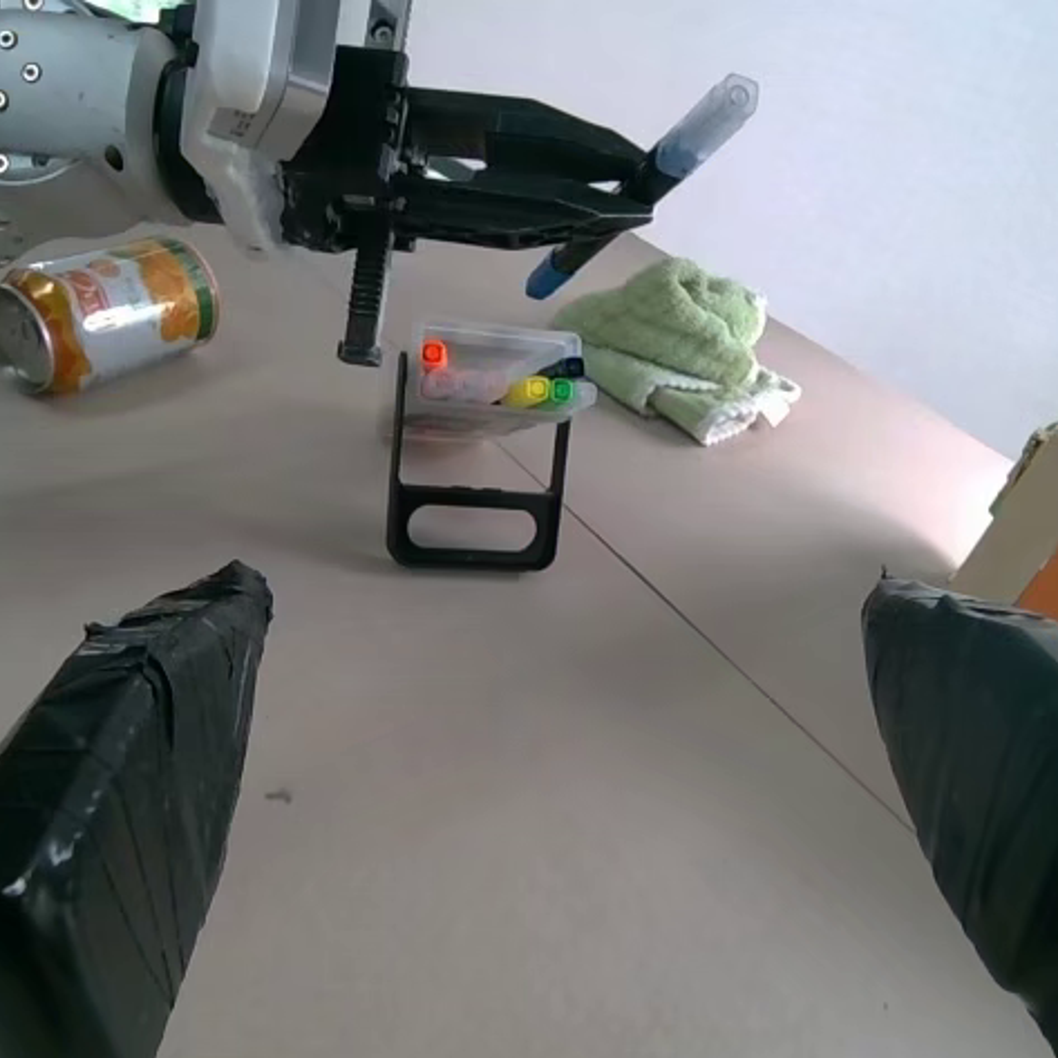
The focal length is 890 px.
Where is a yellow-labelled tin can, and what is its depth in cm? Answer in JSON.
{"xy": [101, 316], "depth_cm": 41.6}
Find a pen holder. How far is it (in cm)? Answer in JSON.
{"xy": [497, 376], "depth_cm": 34.9}
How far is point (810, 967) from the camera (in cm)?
26.2
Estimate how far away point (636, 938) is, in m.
0.260
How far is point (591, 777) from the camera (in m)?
0.304
